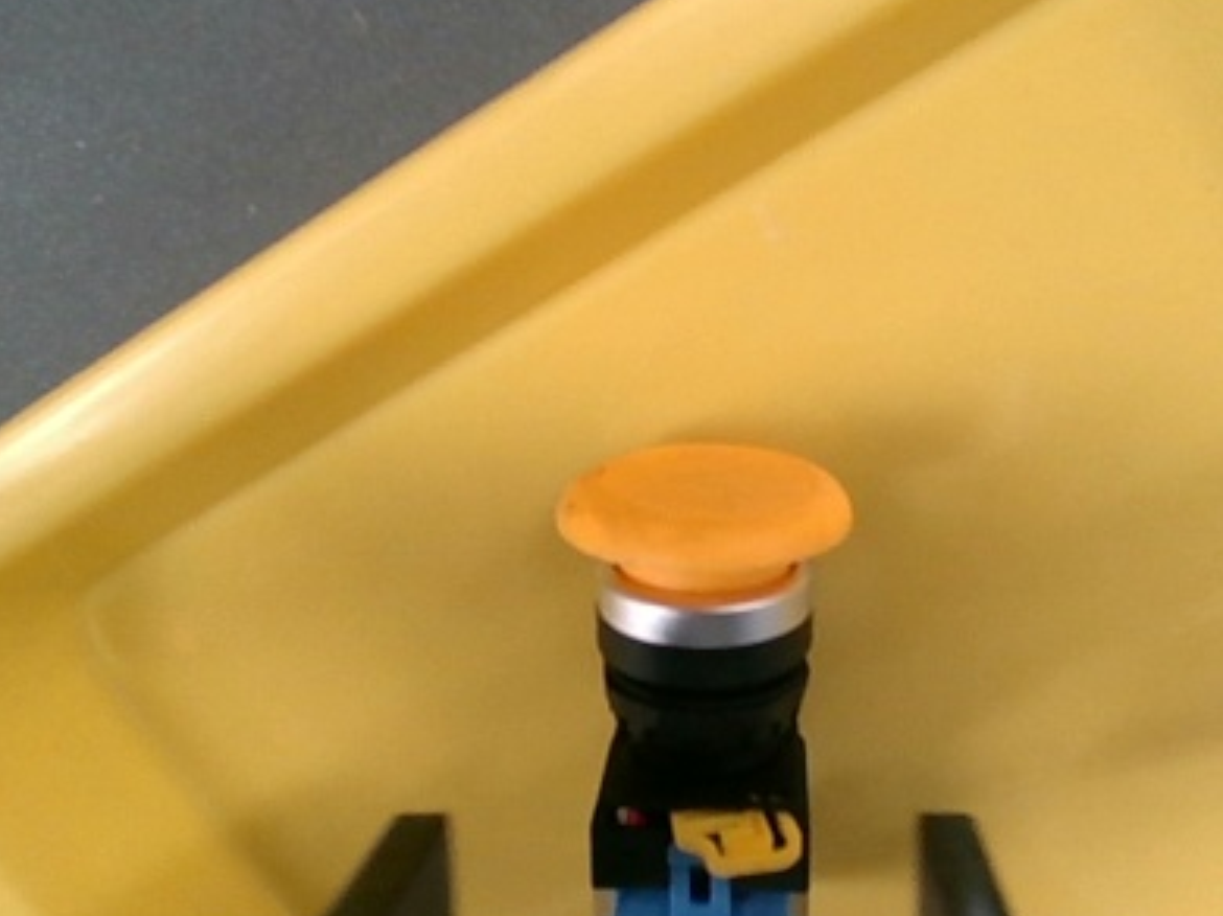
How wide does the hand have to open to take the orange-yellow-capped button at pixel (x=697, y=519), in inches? 1.4 inches
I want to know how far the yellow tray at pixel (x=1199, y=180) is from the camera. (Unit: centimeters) 16.8 centimeters
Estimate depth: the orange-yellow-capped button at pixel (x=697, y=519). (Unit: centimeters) 14.8 centimeters
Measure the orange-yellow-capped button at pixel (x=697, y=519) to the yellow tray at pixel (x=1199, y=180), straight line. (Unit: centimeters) 8.5 centimeters
